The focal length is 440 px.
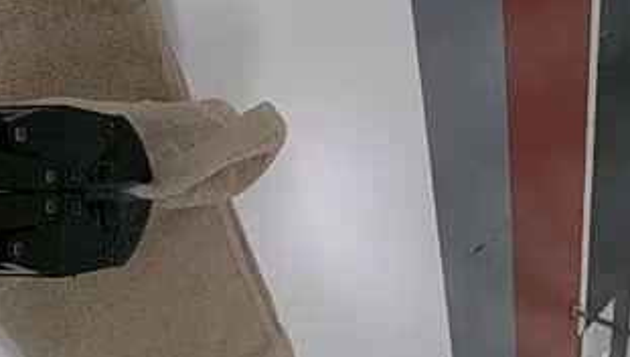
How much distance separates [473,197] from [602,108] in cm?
133.5

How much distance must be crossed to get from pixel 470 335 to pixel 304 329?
207.8 centimetres

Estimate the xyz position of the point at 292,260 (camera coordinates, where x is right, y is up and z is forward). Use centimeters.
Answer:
(-2.0, -7.4, 39.1)

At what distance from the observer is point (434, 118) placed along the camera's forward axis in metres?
1.773

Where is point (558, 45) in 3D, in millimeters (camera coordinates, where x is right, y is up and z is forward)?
(1229, 672, 2269)

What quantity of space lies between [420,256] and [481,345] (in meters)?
2.093

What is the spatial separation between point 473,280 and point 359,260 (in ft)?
6.201

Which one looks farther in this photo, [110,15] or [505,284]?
[505,284]

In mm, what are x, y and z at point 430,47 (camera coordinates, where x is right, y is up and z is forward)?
(435, 494, 1688)

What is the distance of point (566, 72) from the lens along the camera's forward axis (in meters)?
2.363

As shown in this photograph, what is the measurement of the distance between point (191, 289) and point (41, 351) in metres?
0.104

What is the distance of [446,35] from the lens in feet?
5.678

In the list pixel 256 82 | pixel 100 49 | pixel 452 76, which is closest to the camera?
pixel 100 49

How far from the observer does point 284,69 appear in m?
0.352

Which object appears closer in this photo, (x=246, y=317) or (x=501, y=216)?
(x=246, y=317)

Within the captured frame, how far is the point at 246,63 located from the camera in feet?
1.085

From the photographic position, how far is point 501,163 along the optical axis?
6.963 feet

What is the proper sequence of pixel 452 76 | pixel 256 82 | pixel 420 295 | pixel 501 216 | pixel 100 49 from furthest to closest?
pixel 501 216
pixel 452 76
pixel 420 295
pixel 256 82
pixel 100 49

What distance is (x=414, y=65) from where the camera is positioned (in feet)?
1.451

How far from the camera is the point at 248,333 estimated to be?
0.364 metres

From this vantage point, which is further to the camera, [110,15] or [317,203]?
[317,203]

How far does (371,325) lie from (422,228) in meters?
0.122

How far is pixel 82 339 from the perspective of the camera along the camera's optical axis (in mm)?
284
